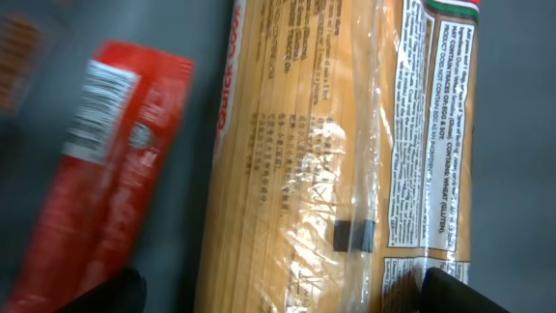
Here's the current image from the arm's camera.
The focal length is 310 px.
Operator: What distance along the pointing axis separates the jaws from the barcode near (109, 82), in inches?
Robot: 1.3 in
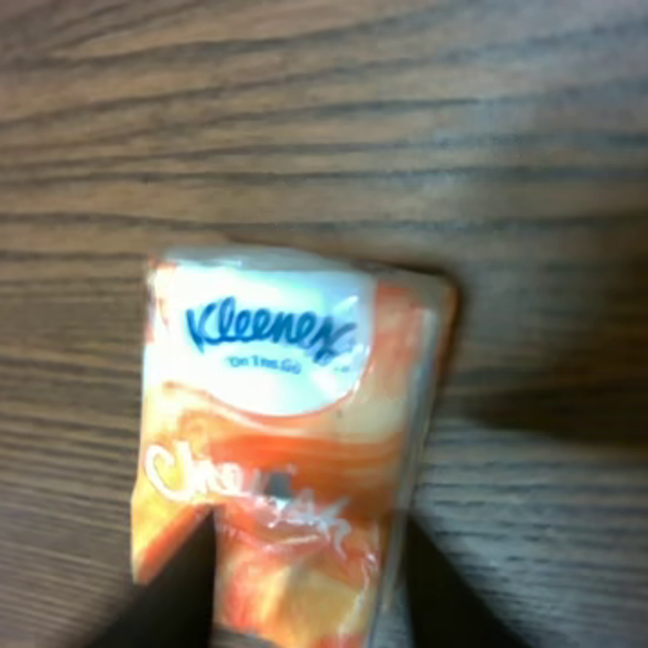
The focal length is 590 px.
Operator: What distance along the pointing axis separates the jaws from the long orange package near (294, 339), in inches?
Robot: 0.4 in
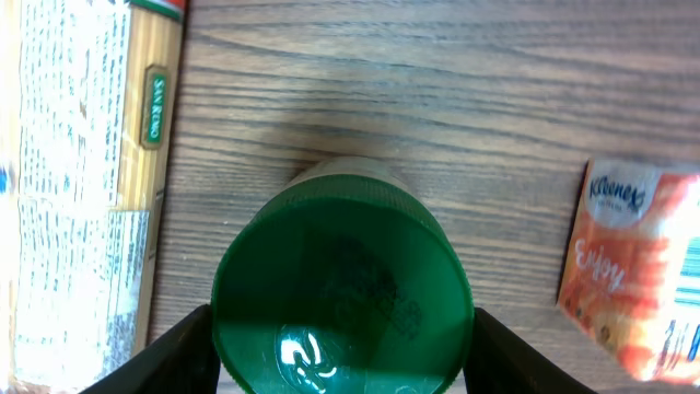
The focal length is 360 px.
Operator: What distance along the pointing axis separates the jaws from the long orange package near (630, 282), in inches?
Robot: 1.3 in
